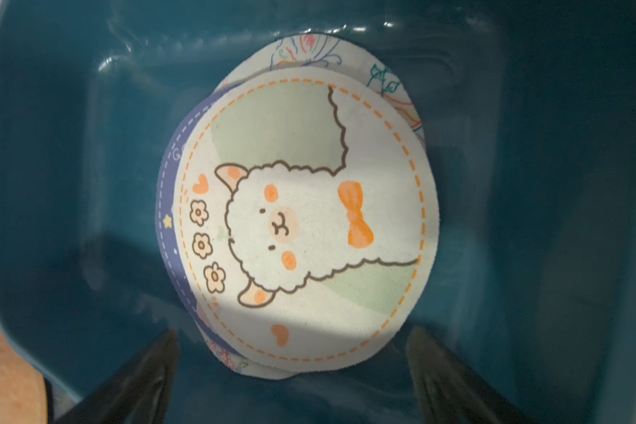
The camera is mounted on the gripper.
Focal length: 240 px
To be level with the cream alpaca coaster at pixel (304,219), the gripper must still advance 6.5 cm.
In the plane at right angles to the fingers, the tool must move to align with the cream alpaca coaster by 0.7 cm to the right and 1.7 cm up.
